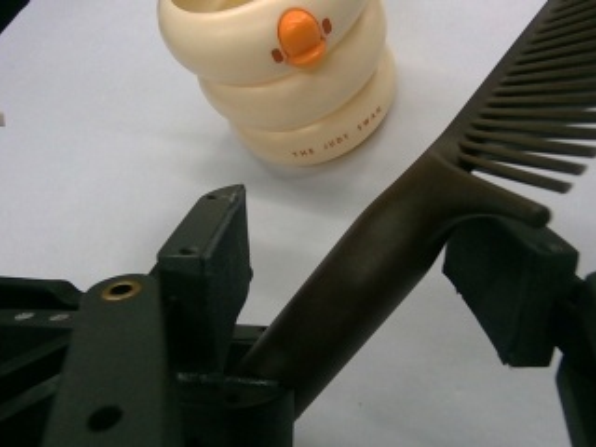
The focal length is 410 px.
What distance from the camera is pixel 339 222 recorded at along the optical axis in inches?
8.42

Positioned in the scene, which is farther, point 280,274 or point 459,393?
point 280,274

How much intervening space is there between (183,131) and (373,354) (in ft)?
0.672

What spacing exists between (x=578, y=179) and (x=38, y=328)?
21.5cm

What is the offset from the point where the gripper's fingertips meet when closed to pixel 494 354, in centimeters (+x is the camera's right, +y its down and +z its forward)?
(6.5, 4.7, 4.8)

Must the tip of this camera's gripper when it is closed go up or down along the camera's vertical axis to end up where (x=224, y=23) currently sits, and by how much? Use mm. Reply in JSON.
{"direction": "up", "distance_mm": 85}

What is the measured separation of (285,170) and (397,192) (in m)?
0.175

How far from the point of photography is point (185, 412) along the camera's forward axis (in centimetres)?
6.8

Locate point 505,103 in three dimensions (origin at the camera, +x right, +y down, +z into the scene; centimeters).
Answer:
(3.8, -2.2, 7.1)

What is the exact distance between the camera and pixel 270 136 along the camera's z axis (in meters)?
0.215

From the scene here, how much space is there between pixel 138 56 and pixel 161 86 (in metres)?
0.058

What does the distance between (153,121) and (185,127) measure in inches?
1.31

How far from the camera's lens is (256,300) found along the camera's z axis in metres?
0.211

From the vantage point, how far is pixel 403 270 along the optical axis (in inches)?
3.09

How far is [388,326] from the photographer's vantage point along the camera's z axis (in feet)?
0.592

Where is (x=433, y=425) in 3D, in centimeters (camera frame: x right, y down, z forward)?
(5.3, 8.0, 15.7)

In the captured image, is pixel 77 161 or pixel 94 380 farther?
pixel 77 161

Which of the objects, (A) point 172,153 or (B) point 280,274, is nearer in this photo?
(B) point 280,274

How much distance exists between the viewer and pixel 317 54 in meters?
0.161

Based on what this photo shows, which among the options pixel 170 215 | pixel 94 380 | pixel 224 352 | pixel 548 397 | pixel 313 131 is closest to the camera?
pixel 94 380

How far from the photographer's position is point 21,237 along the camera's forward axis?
0.994 ft

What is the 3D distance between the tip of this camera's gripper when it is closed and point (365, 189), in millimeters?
111

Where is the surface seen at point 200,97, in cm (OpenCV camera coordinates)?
(-7.2, -9.3, 30.4)

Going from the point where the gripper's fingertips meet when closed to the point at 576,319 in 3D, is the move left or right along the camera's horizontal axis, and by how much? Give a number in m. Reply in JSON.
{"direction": "right", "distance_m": 0.034}

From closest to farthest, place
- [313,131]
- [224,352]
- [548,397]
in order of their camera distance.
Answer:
[224,352] → [548,397] → [313,131]

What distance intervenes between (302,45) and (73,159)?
24.4 centimetres

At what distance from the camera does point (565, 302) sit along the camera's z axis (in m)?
0.071
